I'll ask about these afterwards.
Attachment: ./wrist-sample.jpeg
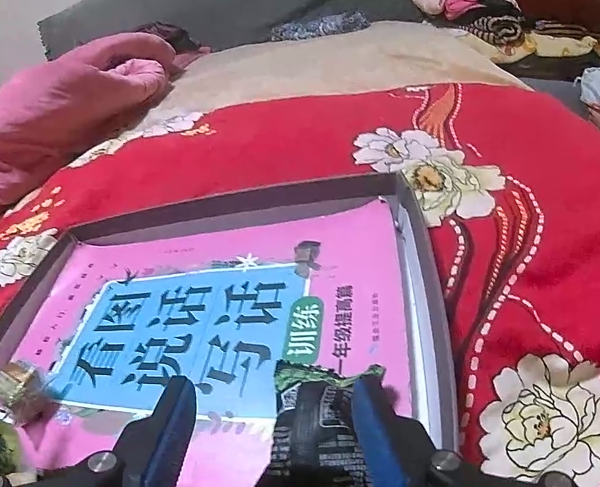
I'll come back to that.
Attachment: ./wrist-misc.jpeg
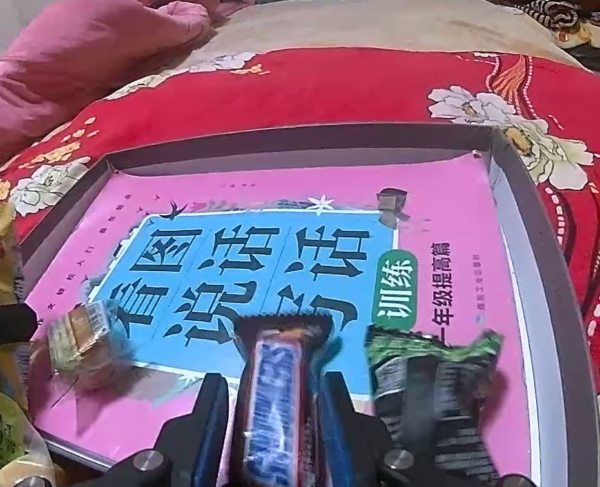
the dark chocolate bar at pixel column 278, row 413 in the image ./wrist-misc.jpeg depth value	11.9 centimeters.
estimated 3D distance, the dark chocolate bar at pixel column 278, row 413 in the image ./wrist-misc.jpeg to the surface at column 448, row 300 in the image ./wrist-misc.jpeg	9.2 centimeters.
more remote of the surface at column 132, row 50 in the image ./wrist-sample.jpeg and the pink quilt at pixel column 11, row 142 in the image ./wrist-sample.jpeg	The surface at column 132, row 50 in the image ./wrist-sample.jpeg.
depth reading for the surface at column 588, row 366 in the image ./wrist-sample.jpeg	15.6 centimeters.
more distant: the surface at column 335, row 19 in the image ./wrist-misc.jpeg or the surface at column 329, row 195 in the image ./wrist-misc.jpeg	The surface at column 335, row 19 in the image ./wrist-misc.jpeg.
